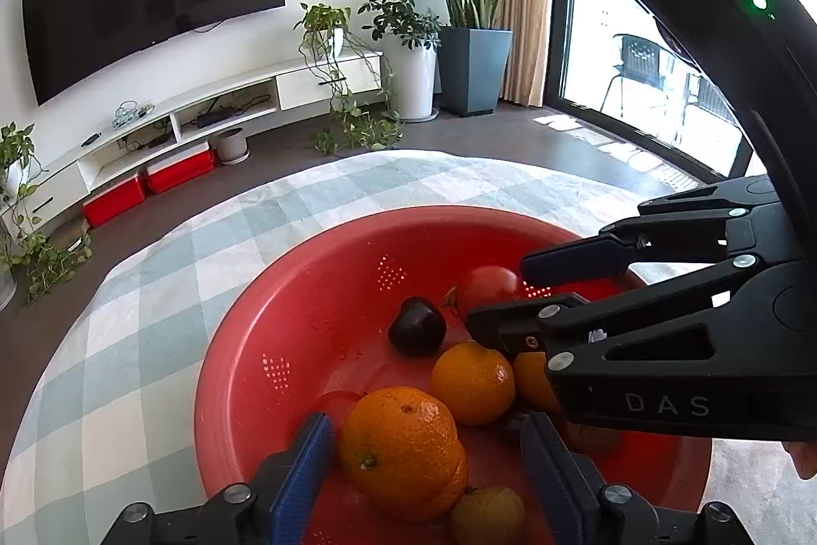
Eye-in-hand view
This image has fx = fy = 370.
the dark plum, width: 0.028 m.
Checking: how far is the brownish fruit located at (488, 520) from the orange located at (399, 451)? 0.048 m.
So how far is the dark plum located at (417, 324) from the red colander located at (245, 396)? 0.092 m.
